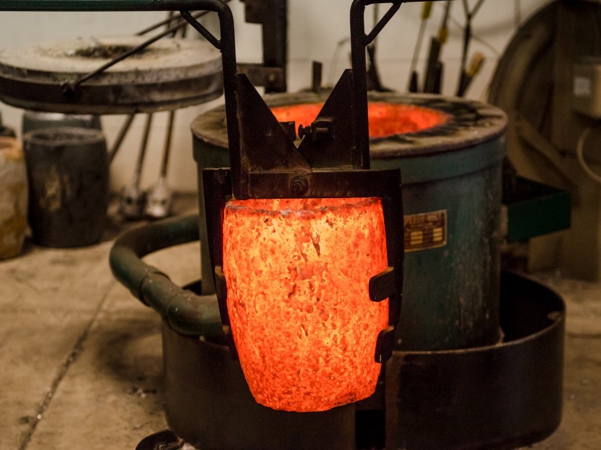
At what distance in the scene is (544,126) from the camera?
416 cm

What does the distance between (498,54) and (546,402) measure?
252cm

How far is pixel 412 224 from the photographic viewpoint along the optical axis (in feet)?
8.08

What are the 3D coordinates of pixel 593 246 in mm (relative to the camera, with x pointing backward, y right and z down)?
(-3972, 1134, 84)

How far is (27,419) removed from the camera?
9.63 ft

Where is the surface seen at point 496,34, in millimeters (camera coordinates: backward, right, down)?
(-4873, 933, -909)

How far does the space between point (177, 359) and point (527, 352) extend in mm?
914

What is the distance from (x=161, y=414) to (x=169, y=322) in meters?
0.49

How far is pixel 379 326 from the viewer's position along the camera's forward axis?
1452 millimetres

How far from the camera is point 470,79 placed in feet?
13.4

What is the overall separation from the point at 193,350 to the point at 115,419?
1.49ft

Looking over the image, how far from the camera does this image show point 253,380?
58.6 inches

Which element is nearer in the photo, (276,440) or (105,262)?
(276,440)

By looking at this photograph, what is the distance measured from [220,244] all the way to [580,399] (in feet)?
6.14

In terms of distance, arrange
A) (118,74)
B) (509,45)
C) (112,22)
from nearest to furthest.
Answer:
(118,74) < (509,45) < (112,22)

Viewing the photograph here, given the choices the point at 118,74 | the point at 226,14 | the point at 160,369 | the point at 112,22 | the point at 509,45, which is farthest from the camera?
the point at 112,22

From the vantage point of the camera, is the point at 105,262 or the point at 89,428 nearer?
the point at 89,428

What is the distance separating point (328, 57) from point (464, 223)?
2575mm

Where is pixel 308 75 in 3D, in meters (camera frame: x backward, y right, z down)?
(-4.99, 0.04, -0.73)

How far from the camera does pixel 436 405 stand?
2568 millimetres

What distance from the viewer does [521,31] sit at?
4.12 metres

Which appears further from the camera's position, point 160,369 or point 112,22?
point 112,22

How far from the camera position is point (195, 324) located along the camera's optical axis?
2.48 meters
